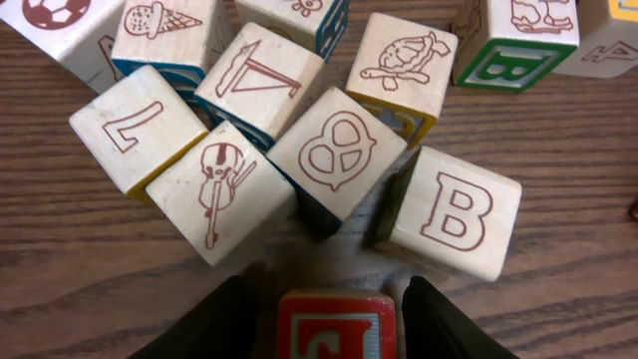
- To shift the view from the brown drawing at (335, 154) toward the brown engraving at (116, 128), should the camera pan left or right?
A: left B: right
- A
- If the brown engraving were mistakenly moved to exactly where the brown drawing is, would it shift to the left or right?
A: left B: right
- B
